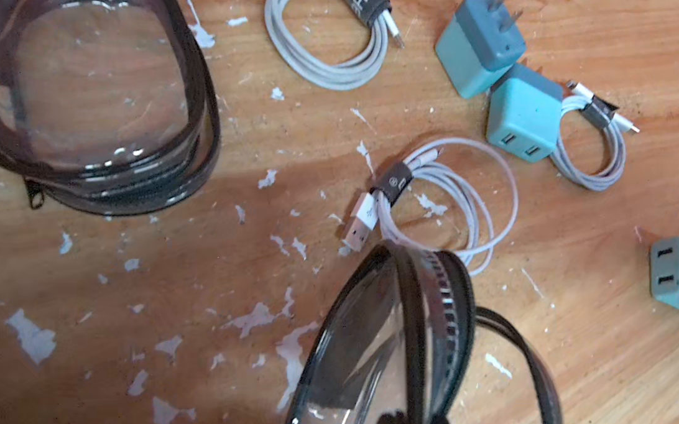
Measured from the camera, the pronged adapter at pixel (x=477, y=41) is 0.22 m away.
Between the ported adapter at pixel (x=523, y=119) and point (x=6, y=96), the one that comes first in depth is point (x=6, y=96).
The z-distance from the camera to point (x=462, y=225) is 0.23 m.
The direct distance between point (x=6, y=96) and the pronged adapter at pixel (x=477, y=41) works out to 0.21 m.
